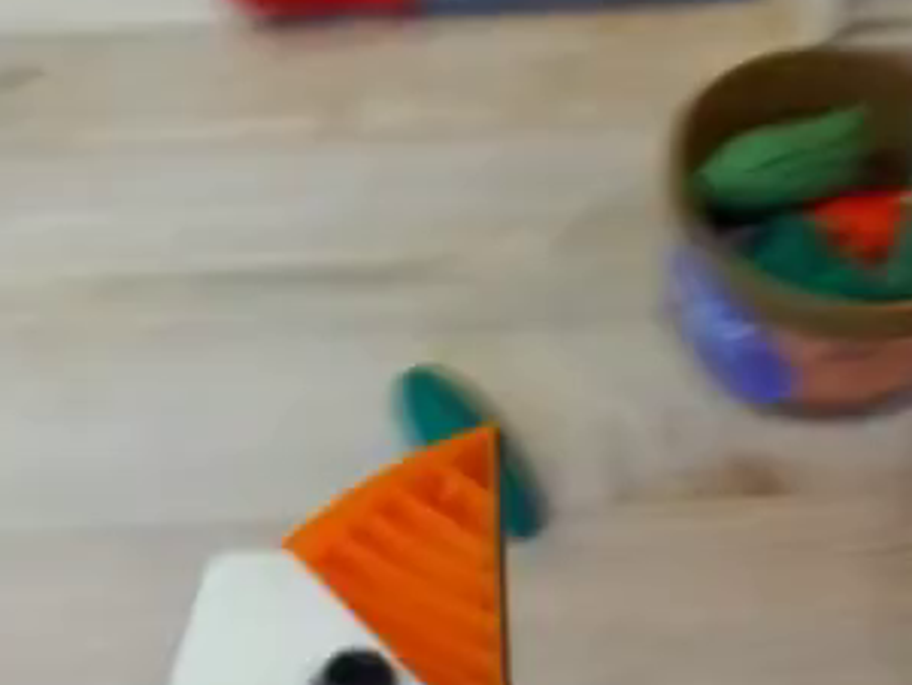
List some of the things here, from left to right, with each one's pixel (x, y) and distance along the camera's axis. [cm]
- dark green oval object: [431, 404], 46.2 cm
- dark green oval object: [783, 165], 45.1 cm
- green toy vegetable: [789, 250], 44.1 cm
- orange toy carrot: [865, 225], 45.0 cm

